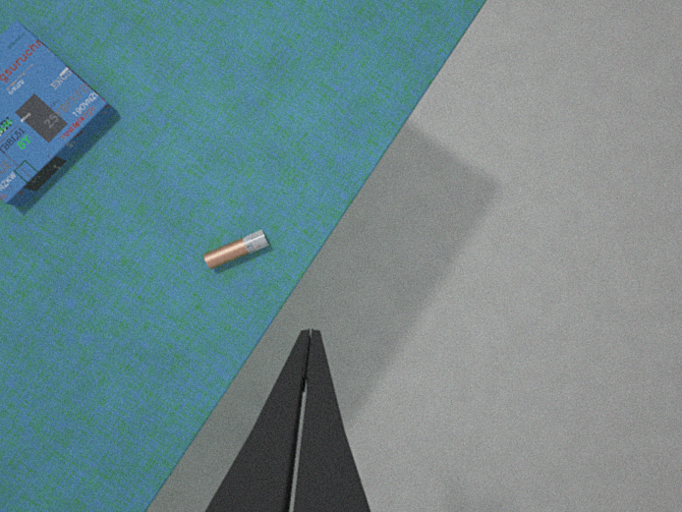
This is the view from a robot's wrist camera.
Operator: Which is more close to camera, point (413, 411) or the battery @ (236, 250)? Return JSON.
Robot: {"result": "battery @ (236, 250)"}
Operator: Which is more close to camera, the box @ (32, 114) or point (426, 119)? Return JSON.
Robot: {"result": "box @ (32, 114)"}
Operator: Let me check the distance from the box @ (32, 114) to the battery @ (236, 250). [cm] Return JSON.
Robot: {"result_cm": 24.1}
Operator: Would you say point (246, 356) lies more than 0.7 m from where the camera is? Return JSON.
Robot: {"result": false}
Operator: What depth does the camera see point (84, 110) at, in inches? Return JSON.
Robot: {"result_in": 15.2}
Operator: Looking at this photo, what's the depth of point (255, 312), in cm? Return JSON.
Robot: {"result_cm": 41.6}
